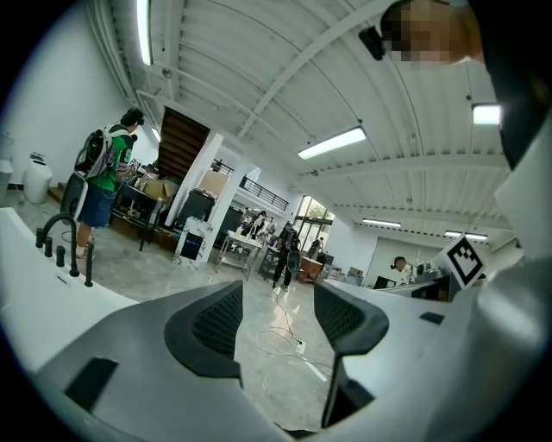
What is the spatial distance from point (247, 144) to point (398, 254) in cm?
606.0

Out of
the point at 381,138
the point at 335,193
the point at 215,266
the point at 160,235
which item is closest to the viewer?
the point at 381,138

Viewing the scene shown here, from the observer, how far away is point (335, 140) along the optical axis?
1.539m

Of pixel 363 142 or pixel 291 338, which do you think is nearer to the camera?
pixel 291 338

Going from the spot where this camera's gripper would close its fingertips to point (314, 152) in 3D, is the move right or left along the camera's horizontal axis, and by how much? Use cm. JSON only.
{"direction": "right", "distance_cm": 56.1}

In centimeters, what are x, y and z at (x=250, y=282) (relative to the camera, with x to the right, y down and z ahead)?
(-59.1, 128.9, 245.8)

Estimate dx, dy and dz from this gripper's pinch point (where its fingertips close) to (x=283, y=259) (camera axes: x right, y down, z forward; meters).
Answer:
(0.074, 0.827, 2.677)

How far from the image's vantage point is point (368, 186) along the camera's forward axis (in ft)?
8.513

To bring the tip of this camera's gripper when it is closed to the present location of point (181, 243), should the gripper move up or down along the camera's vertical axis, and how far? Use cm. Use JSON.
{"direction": "down", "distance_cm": 33.2}

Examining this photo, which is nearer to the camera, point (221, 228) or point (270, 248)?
point (221, 228)

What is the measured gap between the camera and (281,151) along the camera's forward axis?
2.802 metres

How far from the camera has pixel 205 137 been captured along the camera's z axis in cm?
268.8

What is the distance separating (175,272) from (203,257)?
0.817 metres

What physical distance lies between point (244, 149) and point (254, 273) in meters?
2.977

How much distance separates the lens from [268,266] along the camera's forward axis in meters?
3.056

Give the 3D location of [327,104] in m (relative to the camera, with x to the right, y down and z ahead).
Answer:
(0.630, -1.529, 1.322)

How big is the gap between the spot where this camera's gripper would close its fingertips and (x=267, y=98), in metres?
2.149

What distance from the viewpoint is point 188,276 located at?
64.88 inches

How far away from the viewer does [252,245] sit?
256.4 centimetres

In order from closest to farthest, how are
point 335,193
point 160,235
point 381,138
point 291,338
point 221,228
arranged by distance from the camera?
1. point 291,338
2. point 381,138
3. point 160,235
4. point 221,228
5. point 335,193

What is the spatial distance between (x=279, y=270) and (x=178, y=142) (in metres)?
4.215

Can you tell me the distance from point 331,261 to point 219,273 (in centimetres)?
428.1

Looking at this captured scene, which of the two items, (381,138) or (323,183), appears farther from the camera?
(323,183)

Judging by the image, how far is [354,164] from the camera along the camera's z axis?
2.180 m

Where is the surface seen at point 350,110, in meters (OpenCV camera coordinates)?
(0.918, -1.407, 1.262)

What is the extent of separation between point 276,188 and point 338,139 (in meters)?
3.729

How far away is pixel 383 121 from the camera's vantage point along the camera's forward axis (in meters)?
1.149
